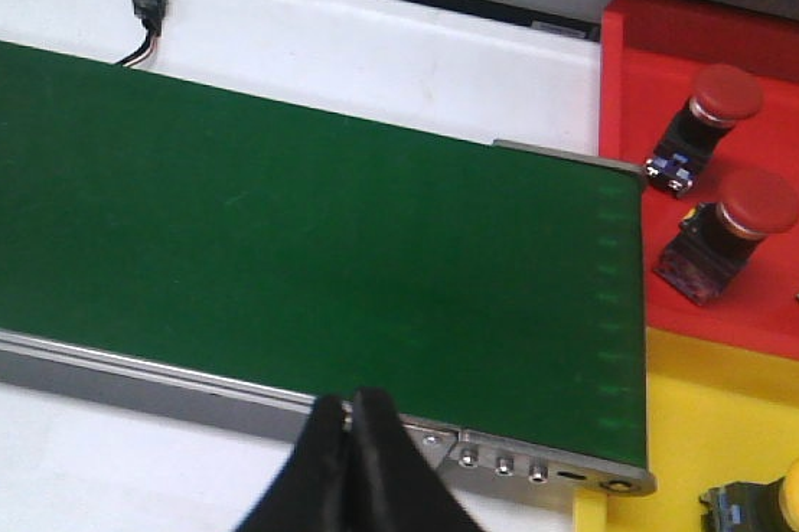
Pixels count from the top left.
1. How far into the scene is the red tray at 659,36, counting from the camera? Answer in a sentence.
Measured from the camera, the red tray at 659,36 is 485 millimeters away.
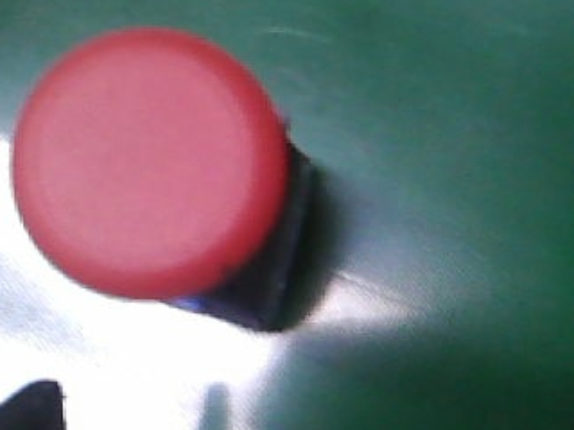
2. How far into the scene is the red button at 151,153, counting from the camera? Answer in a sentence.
Measured from the camera, the red button at 151,153 is 114 millimeters away.
